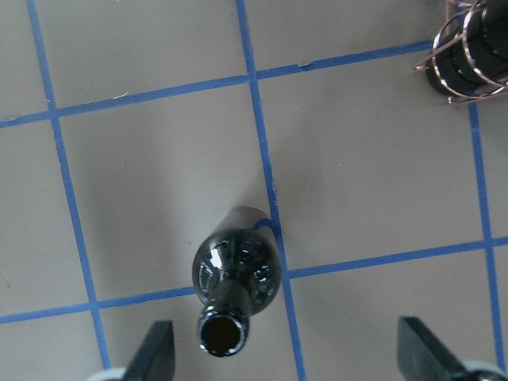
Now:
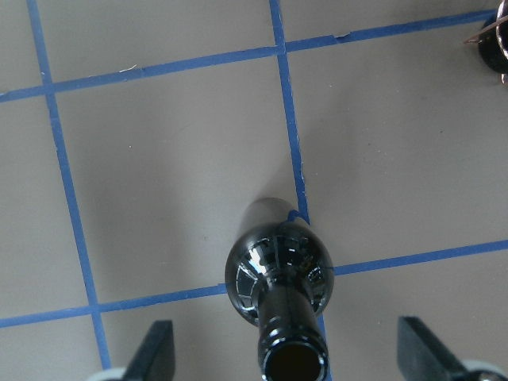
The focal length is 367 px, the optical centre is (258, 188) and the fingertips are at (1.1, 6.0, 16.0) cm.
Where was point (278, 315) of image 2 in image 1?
[216, 297]
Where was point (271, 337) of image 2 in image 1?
[207, 311]
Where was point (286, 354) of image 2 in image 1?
[217, 324]
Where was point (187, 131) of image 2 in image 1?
[173, 149]
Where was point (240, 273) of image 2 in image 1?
[202, 270]
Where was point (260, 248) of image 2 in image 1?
[220, 248]
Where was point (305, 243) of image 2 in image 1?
[258, 246]
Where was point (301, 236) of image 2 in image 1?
[255, 240]
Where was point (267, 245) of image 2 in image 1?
[225, 246]
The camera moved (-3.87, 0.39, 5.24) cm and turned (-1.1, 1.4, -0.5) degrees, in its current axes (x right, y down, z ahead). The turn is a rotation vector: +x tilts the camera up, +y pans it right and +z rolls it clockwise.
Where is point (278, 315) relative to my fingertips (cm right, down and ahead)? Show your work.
Match in image 1: (216, 297)
Lens distortion: small
Without the rotation = (216, 297) rotated by (1.1, -1.4, 0.5) degrees = (206, 289)
Disparity in x = 206 - 278 = -72 px
Pixels from centre = 206 - 258 = -52 px
Depth = (focal length * move right - pixels from centre * move ahead) / disparity = (367 * (-3.87) - (-52) * 5.24) / (-72) = (-1420.29 - (-272.48)) / (-72) = -1147.81 / (-72) = 15.9 cm
Right of the camera = (x - centre x) * depth / focal length = (278 - 258) * 15.9 / 367 = 0.9 cm
Down from the camera = (y - centre y) * depth / focal length = (315 - 188) * 15.9 / 367 = 5.5 cm
Offset = (right, down, depth) - fingertips = (0.9, 5.5, 15.9) - (1.1, 6.0, 16.0) = (-0.2, -0.5, -0.1) cm
Between the fingers? yes
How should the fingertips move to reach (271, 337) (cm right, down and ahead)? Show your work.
Match in image 1: (207, 311)
Lens distortion: small
Without the rotation = (207, 311) rotated by (1.1, -1.4, 0.5) degrees = (197, 303)
Disparity in x = 197 - 271 = -74 px
Pixels from centre = 197 - 258 = -61 px
Depth = (focal length * move right - pixels from centre * move ahead) / disparity = (367 * (-3.87) - (-61) * 5.24) / (-74) = (-1420.29 - (-319.64)) / (-74) = -1100.65 / (-74) = 14.9 cm
Right of the camera = (x - centre x) * depth / focal length = (271 - 258) * 14.9 / 367 = 0.5 cm
Down from the camera = (y - centre y) * depth / focal length = (337 - 188) * 14.9 / 367 = 6.0 cm
Offset = (right, down, depth) - fingertips = (0.5, 6.0, 14.9) - (1.1, 6.0, 16.0) = (-0.6, 0.0, -1.1) cm
Between the fingers? yes
